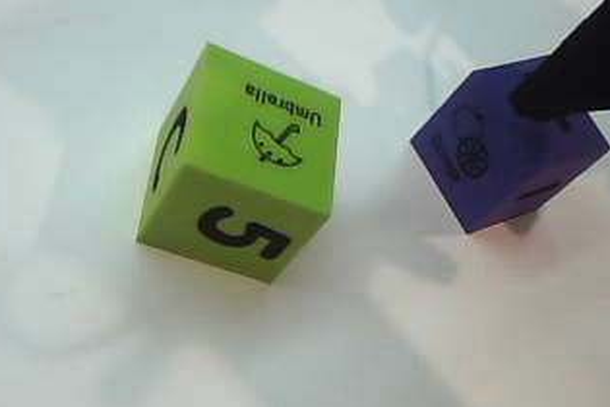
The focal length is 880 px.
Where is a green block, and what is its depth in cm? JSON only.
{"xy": [243, 165], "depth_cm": 26.6}
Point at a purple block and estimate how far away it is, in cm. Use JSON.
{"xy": [496, 163], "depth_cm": 35.4}
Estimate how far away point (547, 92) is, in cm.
32.6
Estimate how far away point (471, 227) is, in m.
0.377
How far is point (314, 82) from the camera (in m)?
0.379
